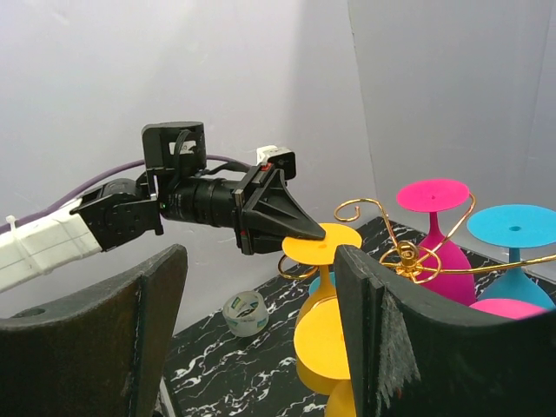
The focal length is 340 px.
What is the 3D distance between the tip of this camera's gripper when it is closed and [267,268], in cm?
78.6

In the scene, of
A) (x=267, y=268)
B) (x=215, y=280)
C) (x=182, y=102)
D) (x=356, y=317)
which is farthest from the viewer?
(x=267, y=268)

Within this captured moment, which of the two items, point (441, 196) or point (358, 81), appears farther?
point (358, 81)

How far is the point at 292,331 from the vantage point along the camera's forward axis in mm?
715

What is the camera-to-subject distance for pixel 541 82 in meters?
0.57

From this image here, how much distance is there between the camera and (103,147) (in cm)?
65.9

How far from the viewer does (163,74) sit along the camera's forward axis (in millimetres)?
674

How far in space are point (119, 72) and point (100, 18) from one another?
9.1 cm

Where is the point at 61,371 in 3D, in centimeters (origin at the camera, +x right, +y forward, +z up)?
(-3.8, 5.9, -2.8)

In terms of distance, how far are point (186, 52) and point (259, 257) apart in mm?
509

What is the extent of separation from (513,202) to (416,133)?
0.860 feet

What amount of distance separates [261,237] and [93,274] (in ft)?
1.71

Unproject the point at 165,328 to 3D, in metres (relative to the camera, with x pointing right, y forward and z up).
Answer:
(-0.039, 0.117, -0.040)

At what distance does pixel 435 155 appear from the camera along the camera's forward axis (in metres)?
0.81

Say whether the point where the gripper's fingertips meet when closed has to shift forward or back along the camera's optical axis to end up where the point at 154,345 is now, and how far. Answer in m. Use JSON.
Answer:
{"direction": "back", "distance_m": 0.043}

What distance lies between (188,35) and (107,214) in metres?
0.47

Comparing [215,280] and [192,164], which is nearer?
[192,164]

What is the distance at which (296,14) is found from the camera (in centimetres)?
76.8

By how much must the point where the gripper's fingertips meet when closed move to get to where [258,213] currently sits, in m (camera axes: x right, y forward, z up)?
(-0.012, 0.193, 0.015)

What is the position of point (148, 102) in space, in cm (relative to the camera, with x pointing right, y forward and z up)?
(-25.8, 67.5, 21.8)

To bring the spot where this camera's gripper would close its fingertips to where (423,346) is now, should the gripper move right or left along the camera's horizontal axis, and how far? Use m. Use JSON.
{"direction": "right", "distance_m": 0.036}

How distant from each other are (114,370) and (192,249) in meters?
0.74

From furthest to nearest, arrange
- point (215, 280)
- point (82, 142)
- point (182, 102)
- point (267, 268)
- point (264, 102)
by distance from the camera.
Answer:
1. point (267, 268)
2. point (215, 280)
3. point (264, 102)
4. point (182, 102)
5. point (82, 142)

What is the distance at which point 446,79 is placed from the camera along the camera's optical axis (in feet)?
2.32

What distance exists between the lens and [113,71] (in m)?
0.63

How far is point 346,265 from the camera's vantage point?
0.416 ft

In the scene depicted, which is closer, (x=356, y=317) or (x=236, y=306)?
(x=356, y=317)
